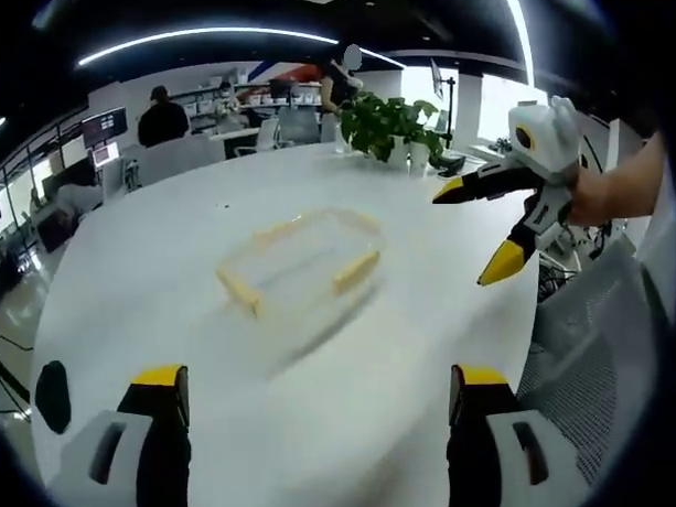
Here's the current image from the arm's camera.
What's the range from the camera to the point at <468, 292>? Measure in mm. around 278 mm
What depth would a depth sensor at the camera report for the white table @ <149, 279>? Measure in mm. around 267 mm
